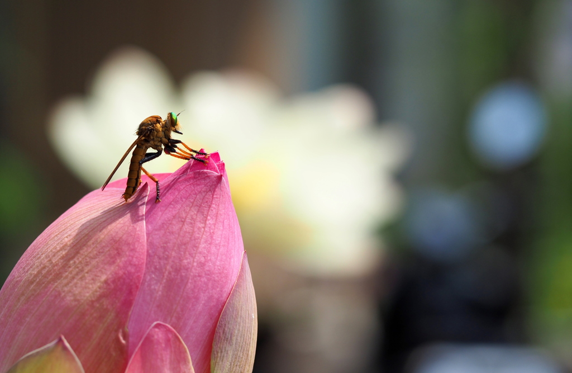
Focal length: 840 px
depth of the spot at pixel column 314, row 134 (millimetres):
434
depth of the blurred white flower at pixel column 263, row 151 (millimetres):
412
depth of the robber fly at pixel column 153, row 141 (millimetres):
180
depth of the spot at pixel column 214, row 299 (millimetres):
153
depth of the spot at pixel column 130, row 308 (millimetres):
148
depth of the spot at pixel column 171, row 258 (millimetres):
151
